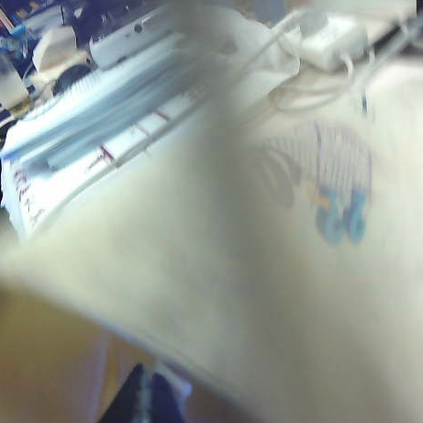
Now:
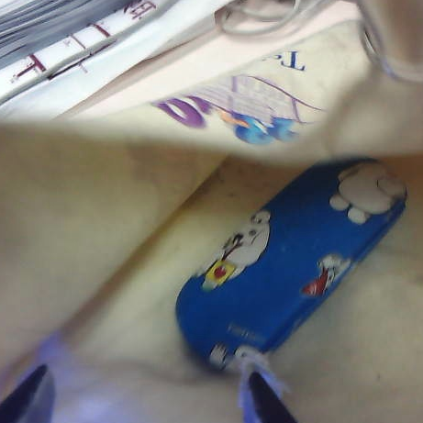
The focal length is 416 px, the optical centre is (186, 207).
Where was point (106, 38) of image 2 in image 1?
[167, 122]
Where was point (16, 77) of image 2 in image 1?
[88, 169]
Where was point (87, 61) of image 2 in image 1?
[151, 145]
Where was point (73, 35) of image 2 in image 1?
[137, 123]
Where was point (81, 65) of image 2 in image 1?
[145, 151]
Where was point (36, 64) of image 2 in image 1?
[105, 155]
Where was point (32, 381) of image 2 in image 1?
on the gripper
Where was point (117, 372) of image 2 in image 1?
out of view
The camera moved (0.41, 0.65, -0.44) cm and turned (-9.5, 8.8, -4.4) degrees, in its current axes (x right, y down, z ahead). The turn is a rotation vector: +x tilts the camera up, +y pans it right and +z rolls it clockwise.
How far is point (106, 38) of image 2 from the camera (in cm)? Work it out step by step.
Match in image 1: (167, 122)
Lens distortion: small
Without the rotation = (167, 122) rotated by (9.5, -8.8, 4.4) degrees = (109, 41)
Shift in x = 109 - 106 = 3 px, too small to triangulate
Depth ~ 52.8 cm
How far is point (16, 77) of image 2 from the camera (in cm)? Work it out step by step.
Match in image 1: (88, 169)
Lens distortion: small
Without the rotation = (88, 169) rotated by (9.5, -8.8, 4.4) degrees = (19, 83)
Shift in y = 83 - 77 = 6 px, too small to triangulate
Depth ~ 53.7 cm
